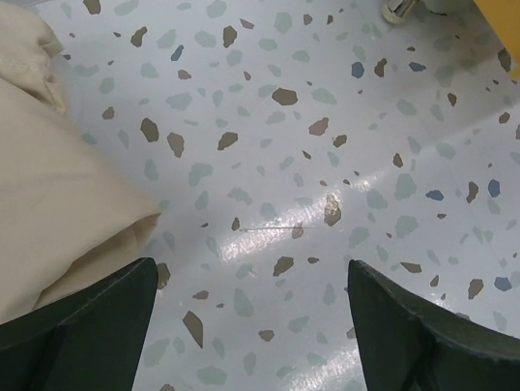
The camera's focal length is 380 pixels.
**Question:** How distant is the beige cloth bag seen at (49, 221) from the gripper fingertips? Use inches. Round it.
**Answer:** 3 inches

